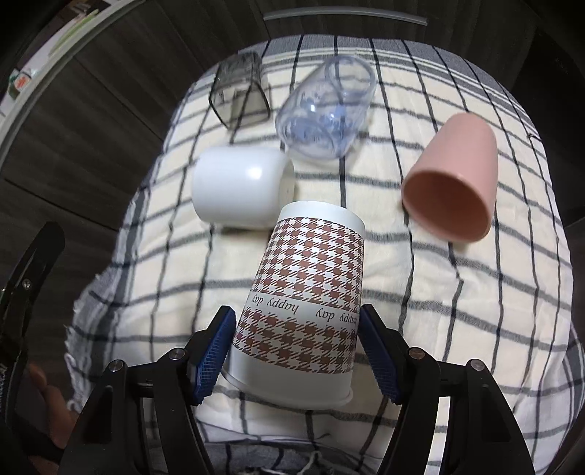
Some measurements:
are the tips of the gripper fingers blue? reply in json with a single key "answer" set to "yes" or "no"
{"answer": "yes"}
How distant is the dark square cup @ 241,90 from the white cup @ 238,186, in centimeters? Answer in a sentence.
As the crow flies, the white cup @ 238,186 to the dark square cup @ 241,90 is 22.3 cm.
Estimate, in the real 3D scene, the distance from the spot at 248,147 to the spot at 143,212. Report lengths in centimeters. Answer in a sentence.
The direct distance between the spot at 248,147 and the spot at 143,212 works out to 18.5 cm.
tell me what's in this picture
a gripper with two fingers is reaching towards a brown and white houndstooth cup, with several other cups around it on a white cloth with dark grid lines.
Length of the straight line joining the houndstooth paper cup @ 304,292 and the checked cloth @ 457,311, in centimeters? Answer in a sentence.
Between the houndstooth paper cup @ 304,292 and the checked cloth @ 457,311, the distance is 14.8 cm.
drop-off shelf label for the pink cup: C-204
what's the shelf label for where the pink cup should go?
C-204
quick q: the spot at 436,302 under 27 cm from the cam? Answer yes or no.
yes
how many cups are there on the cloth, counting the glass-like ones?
five cups
